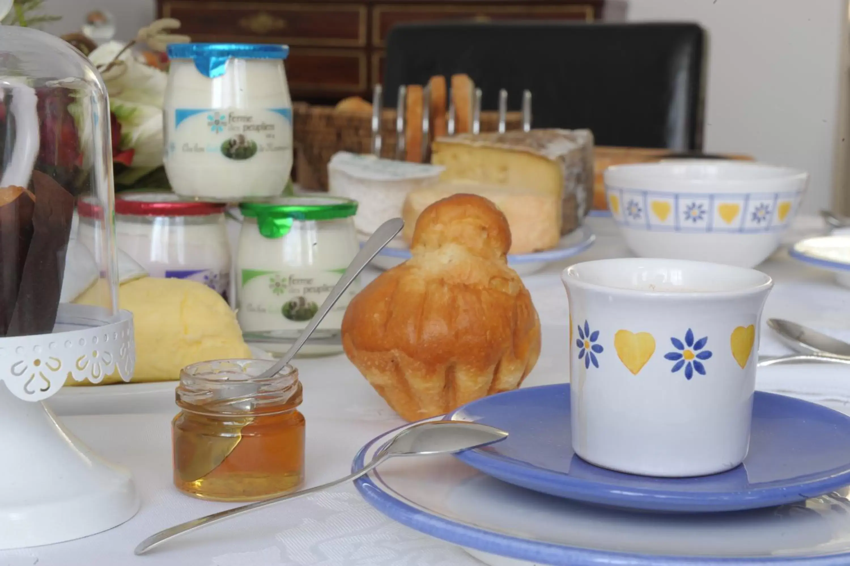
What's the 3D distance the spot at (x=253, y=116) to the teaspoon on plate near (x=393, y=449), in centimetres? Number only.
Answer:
36.0
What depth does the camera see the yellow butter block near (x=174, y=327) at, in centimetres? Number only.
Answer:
76.5
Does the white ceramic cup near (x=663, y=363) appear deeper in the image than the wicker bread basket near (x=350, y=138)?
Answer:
no
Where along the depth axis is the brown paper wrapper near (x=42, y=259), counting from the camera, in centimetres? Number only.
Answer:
62.8
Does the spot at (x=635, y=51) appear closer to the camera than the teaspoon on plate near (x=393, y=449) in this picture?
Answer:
no
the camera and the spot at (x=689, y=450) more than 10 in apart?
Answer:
yes
